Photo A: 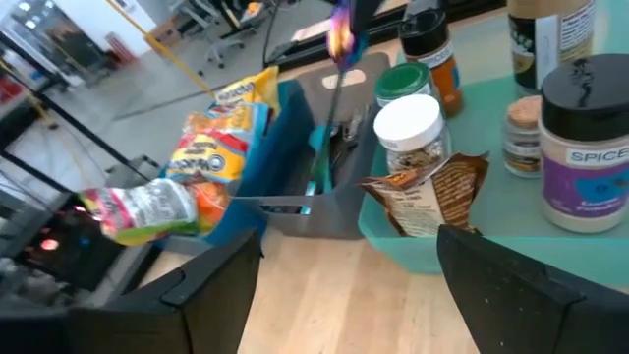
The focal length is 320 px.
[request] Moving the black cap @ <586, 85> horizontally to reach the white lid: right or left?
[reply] left
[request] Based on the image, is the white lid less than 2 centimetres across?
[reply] no
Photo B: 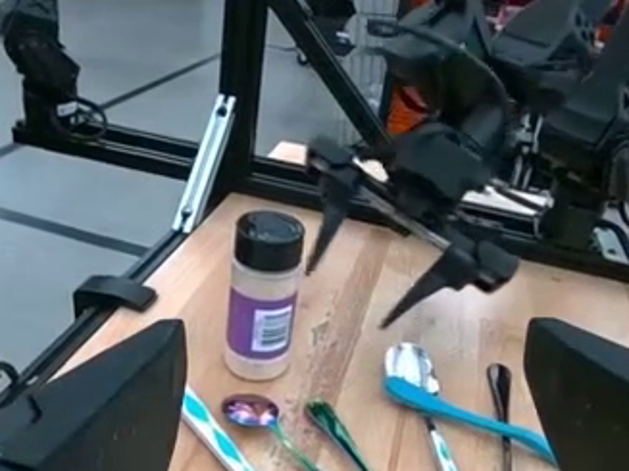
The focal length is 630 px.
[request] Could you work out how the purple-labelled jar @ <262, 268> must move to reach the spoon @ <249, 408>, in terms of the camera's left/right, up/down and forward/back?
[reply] 0.9 centimetres to the left, 9.0 centimetres down, 0.9 centimetres forward
